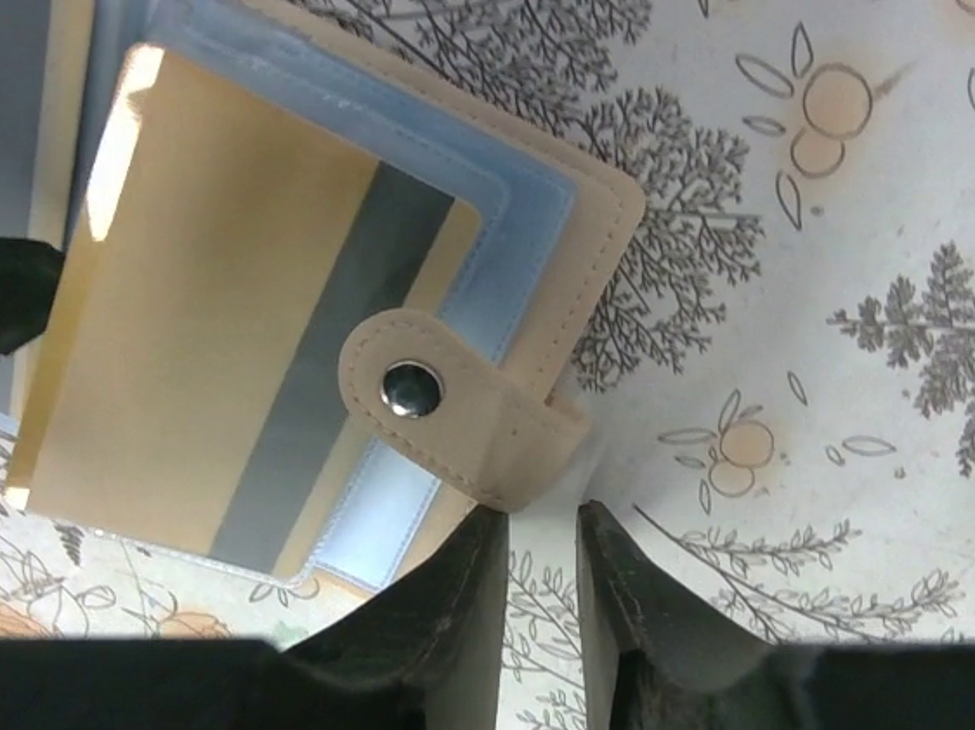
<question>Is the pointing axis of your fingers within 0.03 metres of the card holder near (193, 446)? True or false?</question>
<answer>false</answer>
